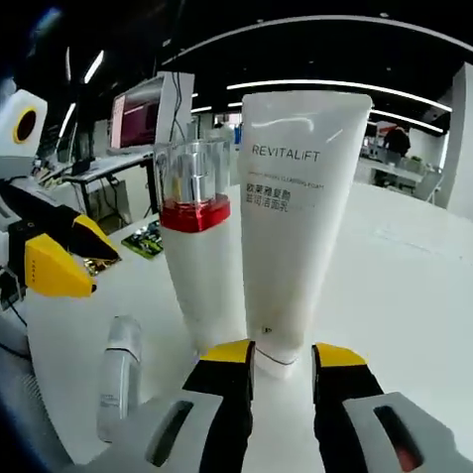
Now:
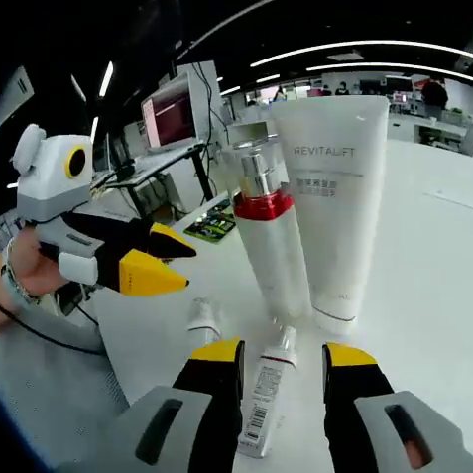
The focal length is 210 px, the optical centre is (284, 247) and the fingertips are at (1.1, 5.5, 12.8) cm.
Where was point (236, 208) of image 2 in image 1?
[163, 215]
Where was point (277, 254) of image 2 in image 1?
[201, 275]
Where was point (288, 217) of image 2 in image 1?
[220, 232]
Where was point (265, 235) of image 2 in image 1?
[189, 250]
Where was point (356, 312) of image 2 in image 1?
[297, 354]
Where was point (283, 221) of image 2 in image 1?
[212, 236]
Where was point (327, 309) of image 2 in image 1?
[264, 348]
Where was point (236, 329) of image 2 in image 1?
[156, 356]
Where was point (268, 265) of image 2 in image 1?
[190, 287]
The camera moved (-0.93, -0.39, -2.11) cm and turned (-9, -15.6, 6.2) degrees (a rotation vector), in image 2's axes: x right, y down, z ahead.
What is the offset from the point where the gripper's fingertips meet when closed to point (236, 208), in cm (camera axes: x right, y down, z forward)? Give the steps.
Match in image 1: (163, 215)
Lens distortion: large, but it mostly cancels out here
With the camera's turn undone = (163, 215) rotated by (9, 15.6, -6.2) degrees = (224, 195)
Disparity in y = 195 - 208 = -13 px
Pixels from centre = 195 - 247 = -52 px
Depth = (focal length * move down - pixels from centre * move ahead) / disparity = (210 * (-0.39) - (-52) * (-2.11)) / (-13) = (-81.9 - 109.72) / (-13) = -191.62 / (-13) = 14.7 cm
Right of the camera = (x - centre x) * depth / focal length = (236 - 284) * 14.7 / 210 = -3.4 cm
Down from the camera = (y - centre y) * depth / focal length = (208 - 247) * 14.7 / 210 = -2.7 cm
From the fingertips = (right, down, depth) - fingertips = (-3.4, -2.7, 14.7) - (1.1, 5.5, 12.8) = (-4.5, -8.2, 1.9) cm
Between the fingers? no
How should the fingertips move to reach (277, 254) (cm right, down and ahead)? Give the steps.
Match in image 1: (201, 275)
Lens distortion: too large to triangulate
Estimated depth ~ 14.7 cm
Right of the camera = (x - centre x) * depth / focal length = (277 - 284) * 14.7 / 210 = -0.5 cm
Down from the camera = (y - centre y) * depth / focal length = (254 - 247) * 14.7 / 210 = 0.5 cm
From the fingertips = (right, down, depth) - fingertips = (-0.5, 0.5, 14.7) - (1.1, 5.5, 12.8) = (-1.6, -5.0, 1.9) cm
Between the fingers? no
